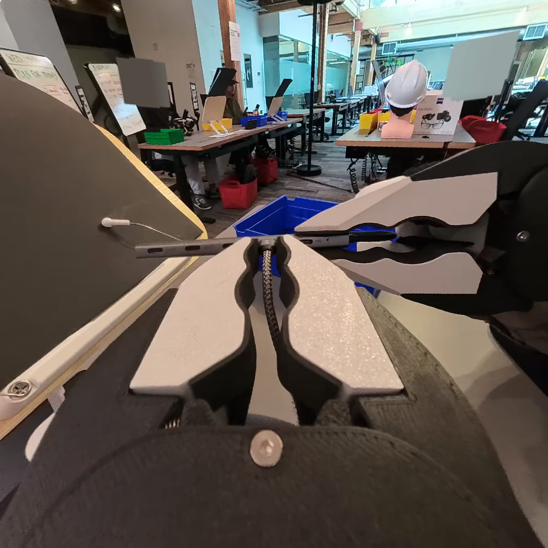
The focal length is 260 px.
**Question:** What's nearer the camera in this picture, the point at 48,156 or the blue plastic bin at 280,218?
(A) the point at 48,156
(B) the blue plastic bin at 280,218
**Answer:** (A)

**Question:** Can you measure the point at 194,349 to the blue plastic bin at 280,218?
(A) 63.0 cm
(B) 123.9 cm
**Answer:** (A)

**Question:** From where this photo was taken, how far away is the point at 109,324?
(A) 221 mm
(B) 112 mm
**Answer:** (A)

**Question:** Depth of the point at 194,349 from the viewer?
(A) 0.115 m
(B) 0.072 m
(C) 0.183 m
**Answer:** (B)

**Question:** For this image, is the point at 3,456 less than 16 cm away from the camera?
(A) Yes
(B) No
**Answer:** (B)

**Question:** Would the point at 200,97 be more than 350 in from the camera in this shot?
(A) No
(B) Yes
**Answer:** (A)

